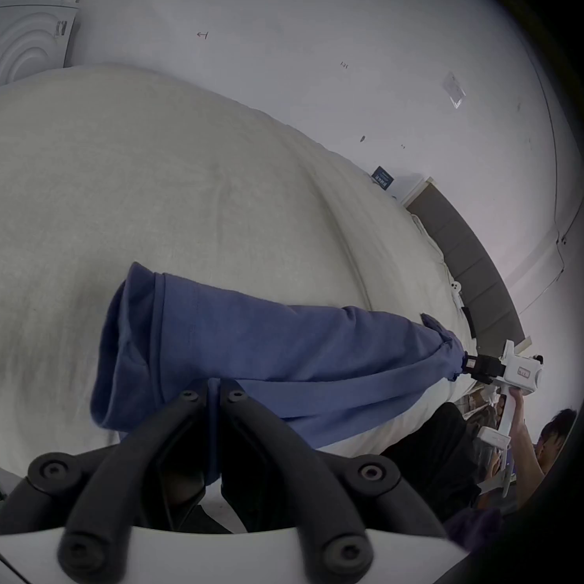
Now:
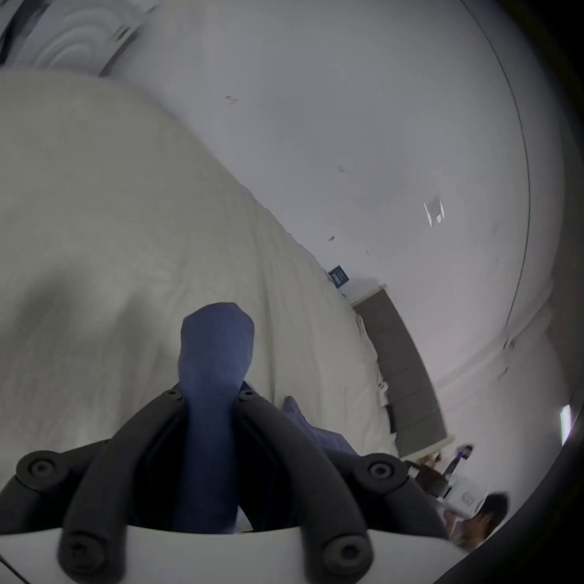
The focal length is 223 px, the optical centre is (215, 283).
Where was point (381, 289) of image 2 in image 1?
[428, 183]
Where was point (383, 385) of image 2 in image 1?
[456, 285]
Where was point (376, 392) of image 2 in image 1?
[450, 293]
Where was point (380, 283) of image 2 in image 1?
[426, 177]
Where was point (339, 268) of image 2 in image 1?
[380, 168]
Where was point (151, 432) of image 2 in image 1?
on the gripper
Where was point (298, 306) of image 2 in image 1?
[356, 204]
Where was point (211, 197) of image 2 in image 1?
[226, 117]
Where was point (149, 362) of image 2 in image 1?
[220, 271]
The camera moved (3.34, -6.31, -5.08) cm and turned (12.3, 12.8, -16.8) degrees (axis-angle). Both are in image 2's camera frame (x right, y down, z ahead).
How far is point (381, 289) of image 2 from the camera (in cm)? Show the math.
Match in image 1: (428, 183)
Lens distortion: too large to triangulate
Depth ≈ 136.3 cm
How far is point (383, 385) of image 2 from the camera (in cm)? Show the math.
Match in image 1: (456, 285)
Lens distortion: too large to triangulate
Depth ≈ 85.6 cm
